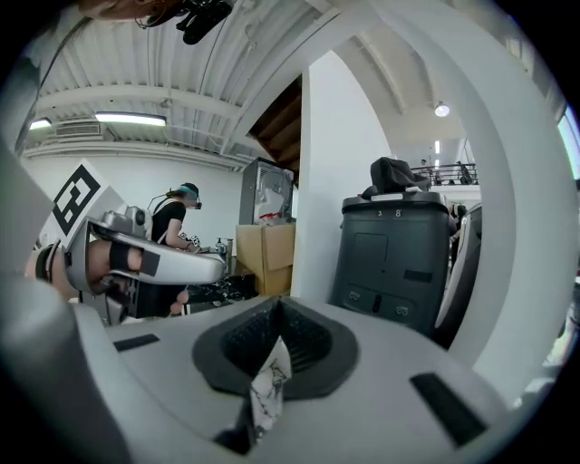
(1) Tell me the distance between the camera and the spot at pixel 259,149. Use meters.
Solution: approx. 2.307 metres
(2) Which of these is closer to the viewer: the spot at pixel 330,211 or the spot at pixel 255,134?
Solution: the spot at pixel 330,211
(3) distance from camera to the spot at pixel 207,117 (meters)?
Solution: approx. 1.610 metres
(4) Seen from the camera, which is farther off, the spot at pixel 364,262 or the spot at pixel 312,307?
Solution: the spot at pixel 364,262
